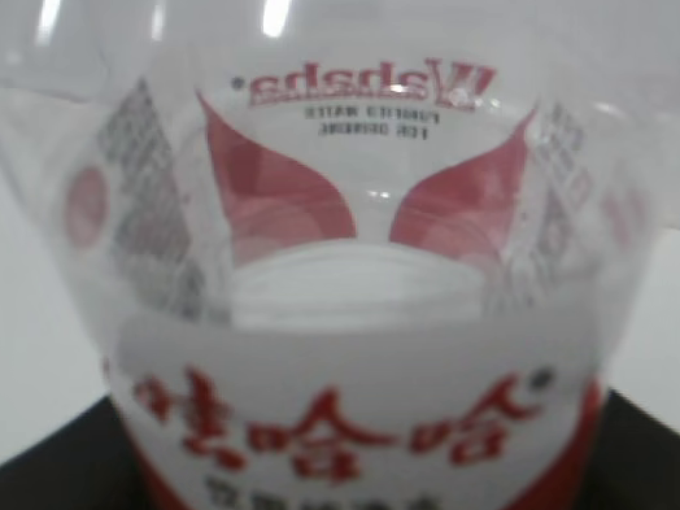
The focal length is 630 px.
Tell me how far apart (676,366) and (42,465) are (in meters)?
0.216

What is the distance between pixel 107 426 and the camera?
0.081 m

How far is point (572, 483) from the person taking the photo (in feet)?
0.232

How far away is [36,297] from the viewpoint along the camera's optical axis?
0.304 metres

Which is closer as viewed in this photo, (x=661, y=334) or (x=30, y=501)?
(x=30, y=501)

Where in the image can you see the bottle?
[361,313]

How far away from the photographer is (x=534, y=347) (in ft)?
0.327

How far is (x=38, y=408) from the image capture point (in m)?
0.250

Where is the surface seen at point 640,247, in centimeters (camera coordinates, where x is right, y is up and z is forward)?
(13.1, 0.3, 27.6)

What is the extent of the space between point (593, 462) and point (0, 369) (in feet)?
0.851

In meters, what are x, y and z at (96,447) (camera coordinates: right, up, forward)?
(-0.028, -0.022, 0.077)

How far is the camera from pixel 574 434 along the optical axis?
76 mm

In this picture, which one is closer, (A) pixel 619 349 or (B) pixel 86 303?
(A) pixel 619 349

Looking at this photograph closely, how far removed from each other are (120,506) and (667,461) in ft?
0.187

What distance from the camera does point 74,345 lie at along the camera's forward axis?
274 millimetres

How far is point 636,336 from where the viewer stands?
0.239 metres
